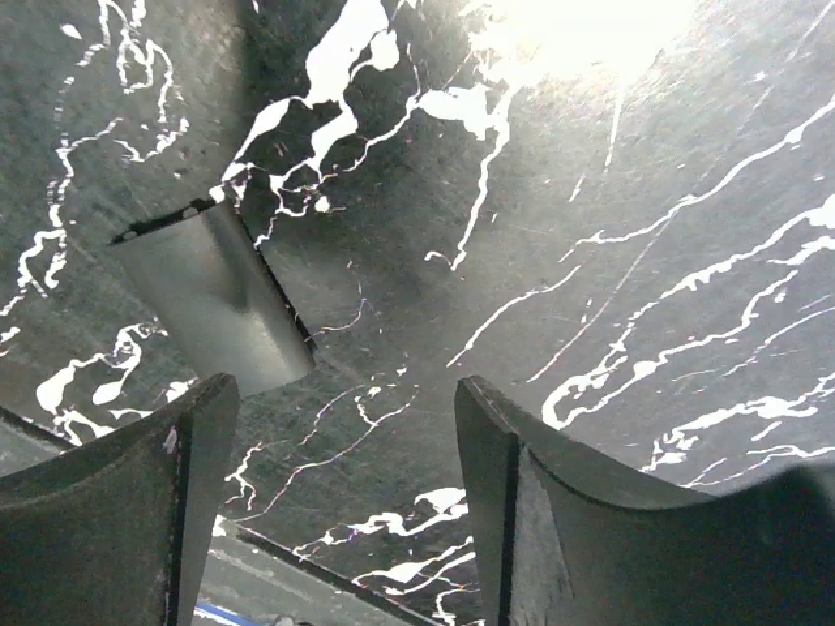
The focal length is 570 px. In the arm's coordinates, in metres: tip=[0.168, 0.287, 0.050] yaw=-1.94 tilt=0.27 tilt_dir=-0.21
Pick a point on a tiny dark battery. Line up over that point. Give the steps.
Tiny dark battery: pixel (189, 257)
Where the gripper would land: (351, 307)
Gap right in the image ~ -0.044 m
Gap up in the image ~ 0.024 m
Image right, in the arm's axes = (cos(yaw), sin(yaw)) = (cos(-1.94), sin(-1.94)) = (-0.361, -0.933)
Image up, in the arm's axes = (-sin(yaw), cos(yaw)) = (0.933, -0.361)
Move = gap right * image right + gap up * image up = -0.044 * (-0.361, -0.933) + 0.024 * (0.933, -0.361) = (0.038, 0.032) m
Goal = tip + move = (0.168, 0.287) + (0.038, 0.032) = (0.206, 0.319) m
Length of the move = sqrt(0.038**2 + 0.032**2) = 0.050 m
Lined up to begin with (within 0.02 m)? 0.050 >= 0.02, so no
